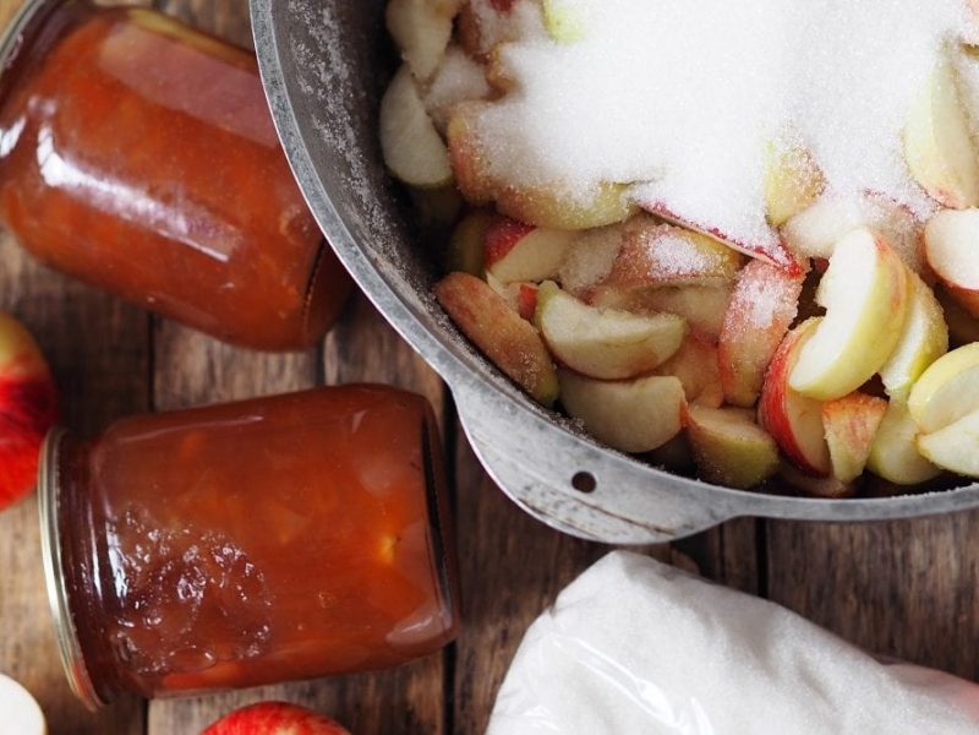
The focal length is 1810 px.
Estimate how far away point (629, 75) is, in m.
0.571
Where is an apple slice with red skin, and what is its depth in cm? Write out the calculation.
Location: (794, 407)
Opposite edges: (786, 336), (807, 473)
Apparent span = √((807 - 786)² + (473 - 336)²) = 139 px
Real span ≈ 4.3 cm
Distance = focal length · real span / apparent span = 1810 · 4.3 / 139 = 56.0 cm
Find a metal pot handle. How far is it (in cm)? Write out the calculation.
Location: (580, 478)
Opposite edges: (460, 419), (703, 529)
Apparent span = √((703 - 460)² + (529 - 419)²) = 267 px
Real span ≈ 7.7 cm
Distance = focal length · real span / apparent span = 1810 · 7.7 / 267 = 52.2 cm
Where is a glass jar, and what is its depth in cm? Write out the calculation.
Location: (249, 544)
Opposite edges: (47, 577), (443, 511)
Apparent span = √((443 - 47)² + (577 - 511)²) = 401 px
Real span ≈ 13.4 cm
Distance = focal length · real span / apparent span = 1810 · 13.4 / 401 = 60.5 cm
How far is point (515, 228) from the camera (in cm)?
58.1
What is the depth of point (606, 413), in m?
0.569
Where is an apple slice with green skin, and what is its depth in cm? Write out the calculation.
Location: (854, 317)
Opposite edges: (824, 399), (882, 239)
Apparent span = √((882 - 824)² + (399 - 239)²) = 170 px
Real span ≈ 5.1 cm
Distance = focal length · real span / apparent span = 1810 · 5.1 / 170 = 54.3 cm
